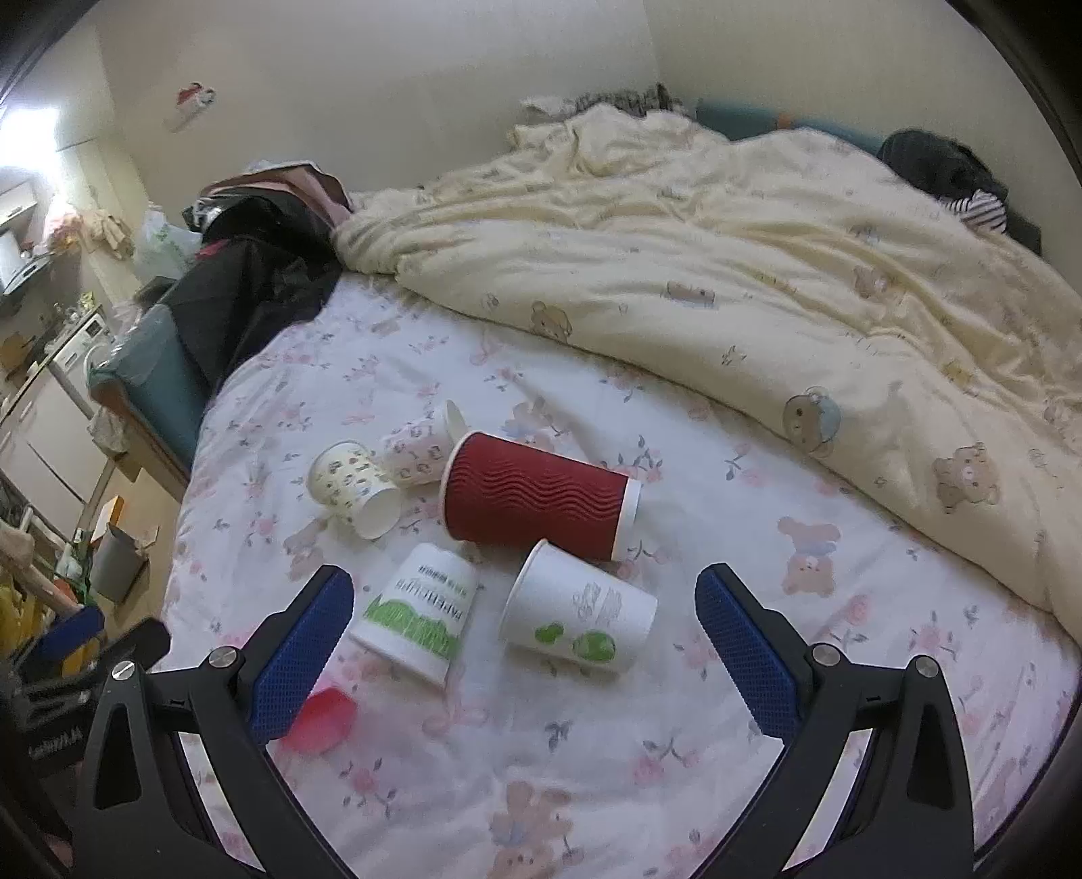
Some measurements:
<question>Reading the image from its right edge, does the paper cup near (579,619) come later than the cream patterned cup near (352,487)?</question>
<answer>No</answer>
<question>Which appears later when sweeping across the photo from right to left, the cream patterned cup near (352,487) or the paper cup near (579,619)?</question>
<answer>The cream patterned cup</answer>
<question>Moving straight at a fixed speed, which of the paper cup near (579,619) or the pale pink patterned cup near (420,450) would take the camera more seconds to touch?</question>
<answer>The pale pink patterned cup</answer>
